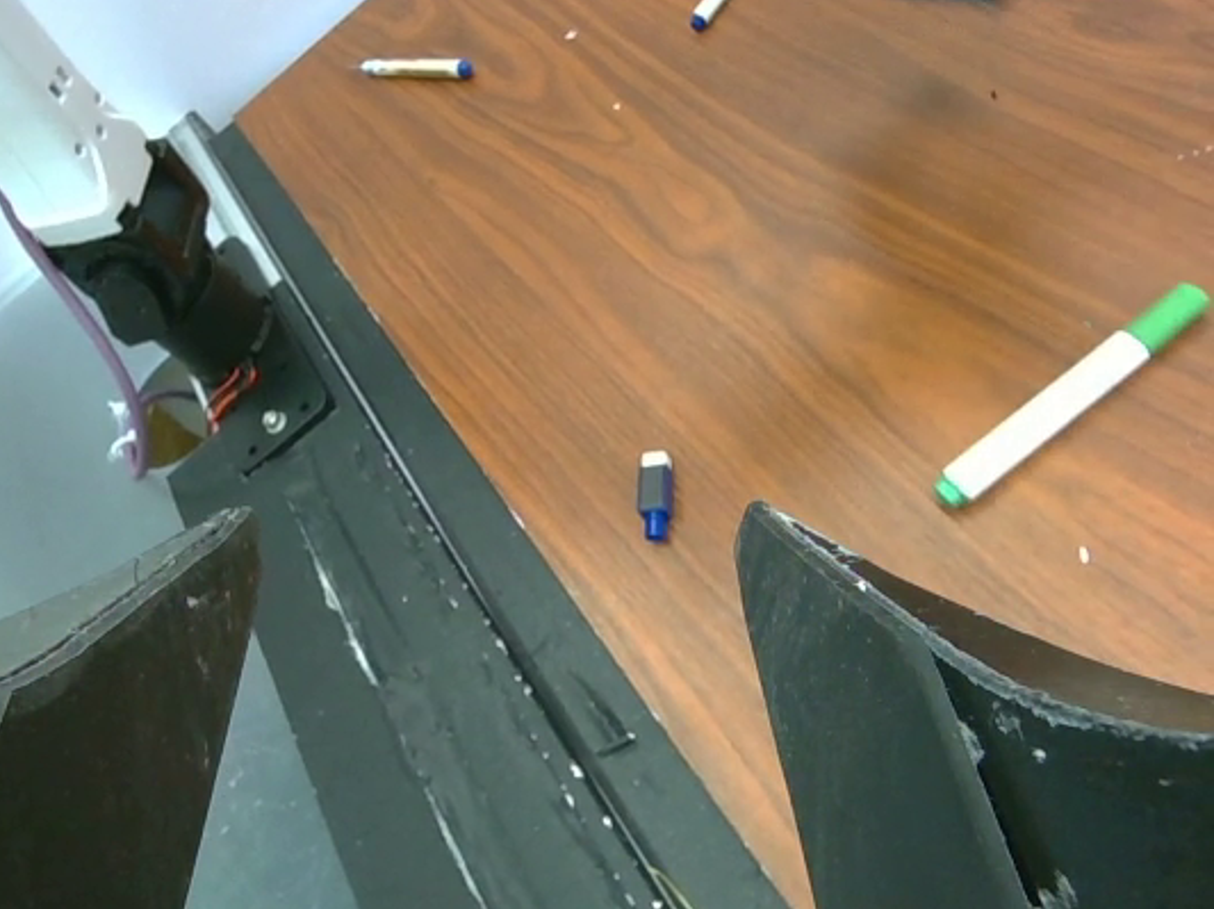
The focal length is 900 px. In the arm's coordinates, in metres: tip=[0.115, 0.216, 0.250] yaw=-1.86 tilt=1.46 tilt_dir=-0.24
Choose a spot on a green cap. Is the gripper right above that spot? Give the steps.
Green cap: at (1180, 306)
Spot straight below the gripper: (788, 777)
Error right in the picture: about 0.175 m
Error up in the picture: about 0.150 m
Picture right, in the arm's axes = (cos(yaw), sin(yaw)) = (cos(-1.86), sin(-1.86)) = (-0.285, -0.958)
Picture up, in the arm's axes = (-sin(yaw), cos(yaw)) = (0.958, -0.285)
Move = error right * picture right + error up * picture up = 0.175 * (-0.285, -0.958) + 0.150 * (0.958, -0.285) = (0.094, -0.210) m
New position = tip + move = (0.115, 0.216) + (0.094, -0.210) = (0.209, 0.006) m
Length of the move = sqrt(0.094^2 + (-0.210)^2) = 0.230 m
Lined up (within 0.02 m)? 0.230 >= 0.02, so no
